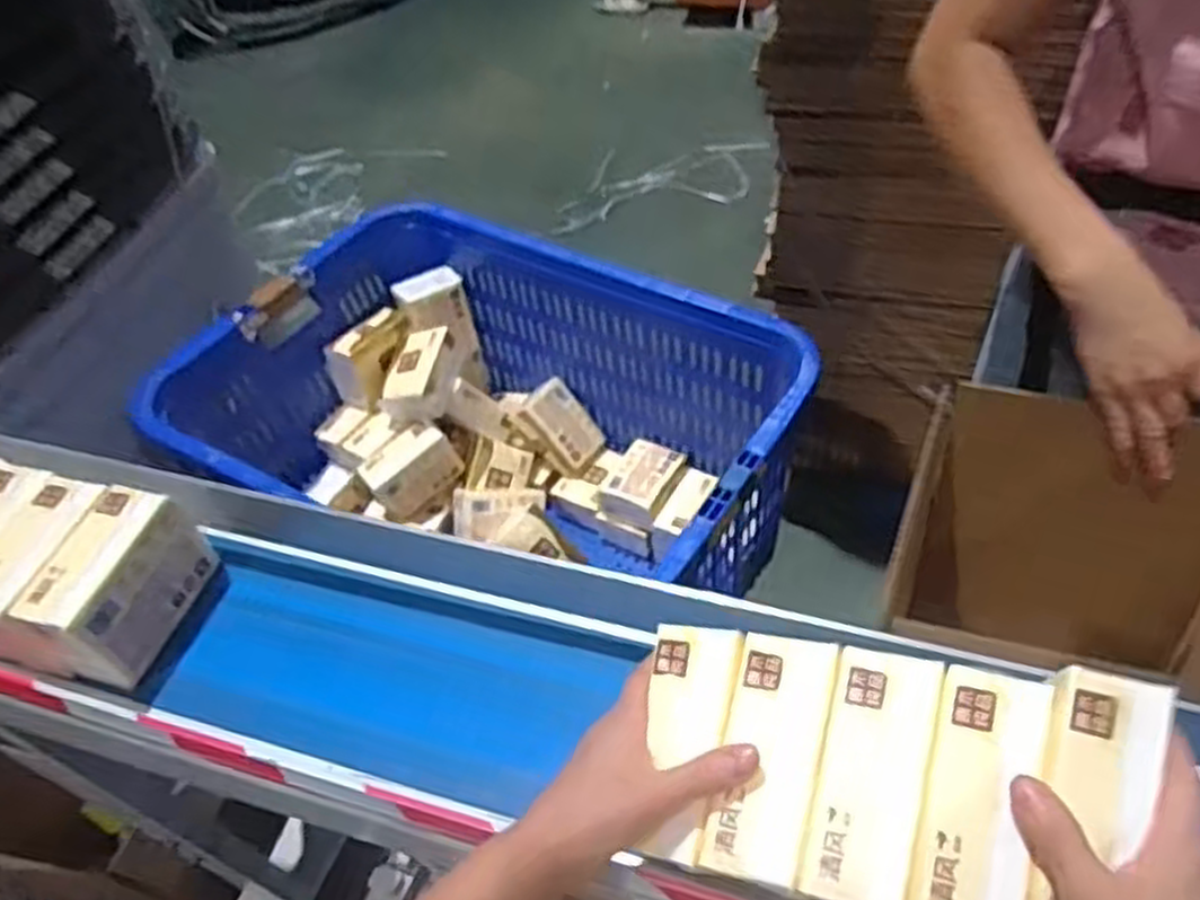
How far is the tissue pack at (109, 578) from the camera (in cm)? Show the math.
Endpoints: (165, 496), (35, 668)
Actual size: about 16.0 cm
Apparent size = sqrt((165 - 35)^2 + (668 - 496)^2) = 216 px
Focal length: about 890 px
Depth = focal length * actual size / apparent size = 890 * 16.0 / 216 = 65.9 cm
